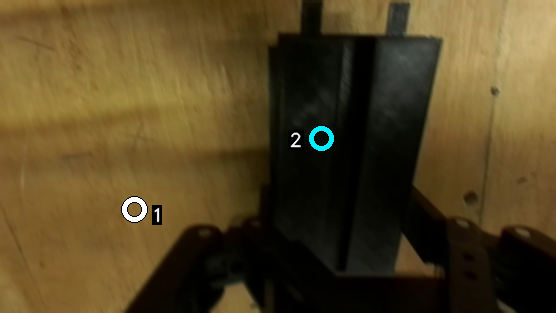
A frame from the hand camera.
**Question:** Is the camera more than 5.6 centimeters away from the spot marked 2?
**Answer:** Yes

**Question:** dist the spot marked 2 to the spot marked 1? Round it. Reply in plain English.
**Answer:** It comes to 13 centimeters.

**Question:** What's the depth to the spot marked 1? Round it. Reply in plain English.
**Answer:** Estimated at 20 centimeters.

